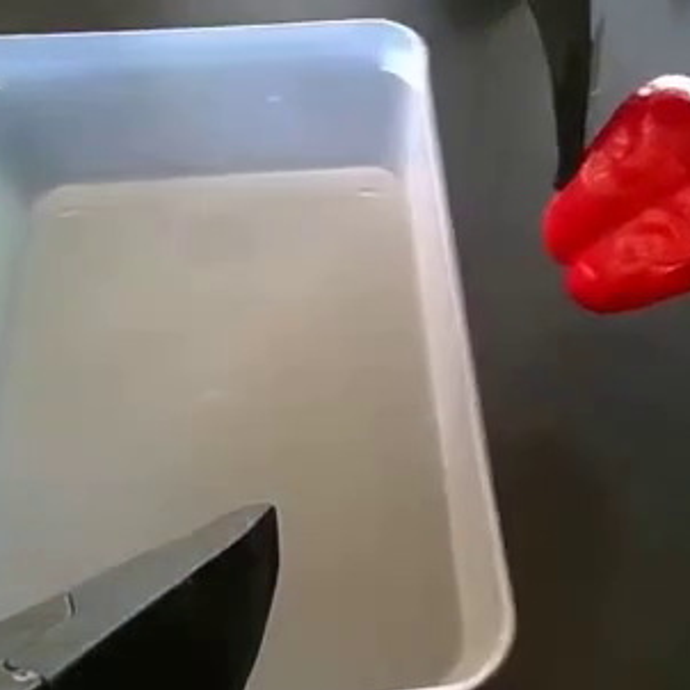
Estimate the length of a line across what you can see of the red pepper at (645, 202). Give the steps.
True span ≈ 5.8 cm
Edge pixels: (608, 127), (689, 290)
Span in the image = √((689 − 608)² + (290 − 127)²) = 182 px
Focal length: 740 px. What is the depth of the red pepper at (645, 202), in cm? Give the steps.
Distance = focal length × true span / span in the image = 740 × 5.8 / 182 = 23.6 cm
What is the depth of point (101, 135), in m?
0.31
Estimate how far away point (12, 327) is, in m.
0.29
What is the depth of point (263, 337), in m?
0.29
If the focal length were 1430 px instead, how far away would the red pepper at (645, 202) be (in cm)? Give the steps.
Distance = focal length × true span / span in the image = 1430 × 5.8 / 182 = 45.6 cm
